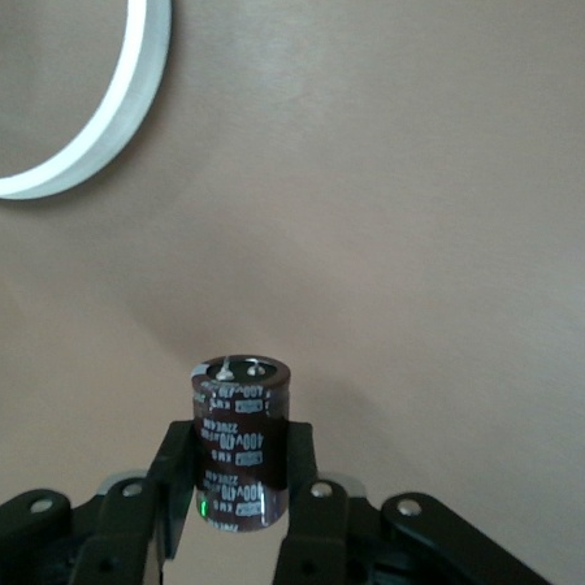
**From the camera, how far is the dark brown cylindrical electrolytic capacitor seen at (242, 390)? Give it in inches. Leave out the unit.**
5.6

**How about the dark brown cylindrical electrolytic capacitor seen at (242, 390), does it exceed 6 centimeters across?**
No.

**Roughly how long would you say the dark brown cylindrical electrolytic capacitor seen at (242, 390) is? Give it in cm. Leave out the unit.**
5.2

